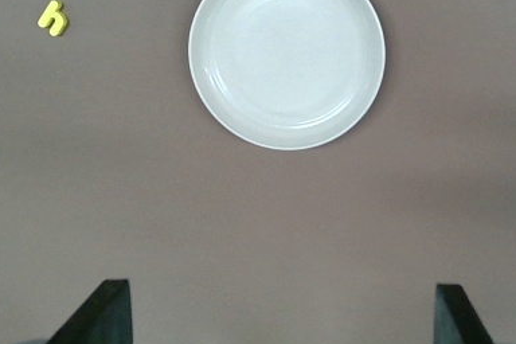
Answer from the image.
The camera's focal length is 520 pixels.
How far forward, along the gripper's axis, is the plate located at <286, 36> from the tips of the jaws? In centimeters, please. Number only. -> 38.9
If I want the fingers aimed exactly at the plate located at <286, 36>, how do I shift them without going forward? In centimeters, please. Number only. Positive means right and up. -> (-2.2, 8.7)
